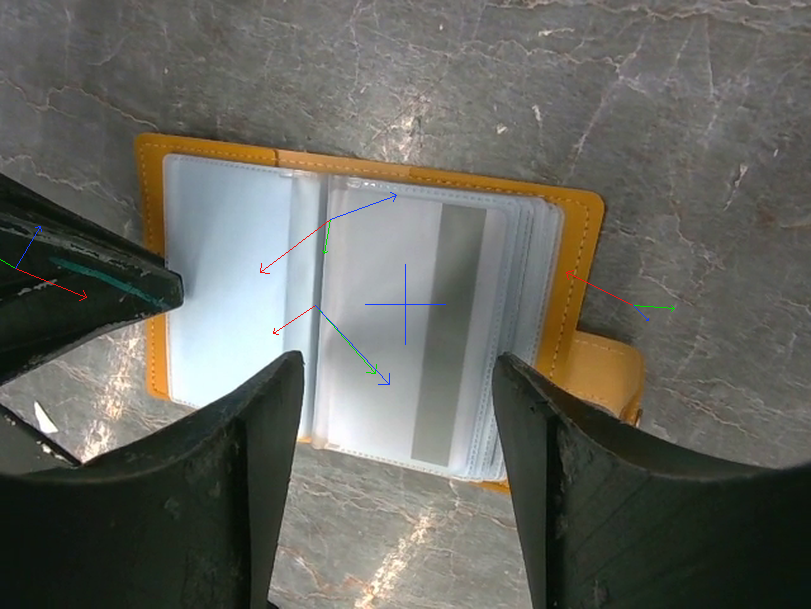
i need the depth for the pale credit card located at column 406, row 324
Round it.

That's 16cm.

